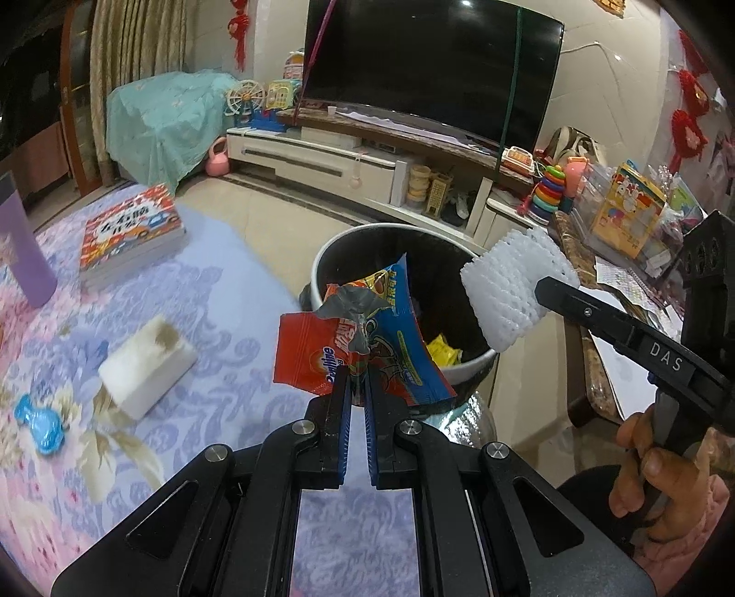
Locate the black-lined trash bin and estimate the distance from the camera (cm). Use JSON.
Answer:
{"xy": [442, 285], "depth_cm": 35.2}

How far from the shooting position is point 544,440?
419 mm

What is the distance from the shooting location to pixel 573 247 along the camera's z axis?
1.682ft

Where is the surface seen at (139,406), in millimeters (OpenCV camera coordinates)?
(-161, 78, 157)

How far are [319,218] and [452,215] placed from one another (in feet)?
2.08

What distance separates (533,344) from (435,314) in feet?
1.74

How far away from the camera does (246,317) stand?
243 mm

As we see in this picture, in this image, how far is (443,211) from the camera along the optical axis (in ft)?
4.00

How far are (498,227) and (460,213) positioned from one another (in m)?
0.22

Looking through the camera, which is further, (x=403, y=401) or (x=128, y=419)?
(x=128, y=419)

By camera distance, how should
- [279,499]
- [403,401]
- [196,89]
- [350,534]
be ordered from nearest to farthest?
[279,499]
[403,401]
[350,534]
[196,89]

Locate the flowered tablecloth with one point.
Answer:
[60, 368]

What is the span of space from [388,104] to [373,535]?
1.46m

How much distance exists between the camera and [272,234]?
1221mm

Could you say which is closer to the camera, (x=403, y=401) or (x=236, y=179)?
(x=403, y=401)

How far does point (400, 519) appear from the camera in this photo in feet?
0.47

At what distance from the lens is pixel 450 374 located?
20.7 centimetres

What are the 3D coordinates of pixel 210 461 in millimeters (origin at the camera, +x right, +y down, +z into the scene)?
(-40, 45, 63)

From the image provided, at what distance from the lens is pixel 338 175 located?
1260 mm
